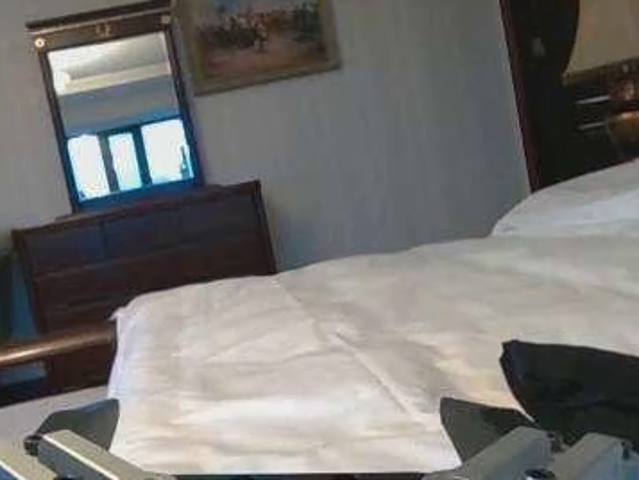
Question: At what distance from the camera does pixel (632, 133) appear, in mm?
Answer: 2765 mm

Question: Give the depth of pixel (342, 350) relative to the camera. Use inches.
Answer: 34.1 in

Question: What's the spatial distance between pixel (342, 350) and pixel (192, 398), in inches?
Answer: 7.6 in

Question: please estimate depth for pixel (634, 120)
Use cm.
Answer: 274.0 cm

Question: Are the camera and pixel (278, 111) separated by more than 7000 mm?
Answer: no

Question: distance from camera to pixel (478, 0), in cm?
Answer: 399.6 cm

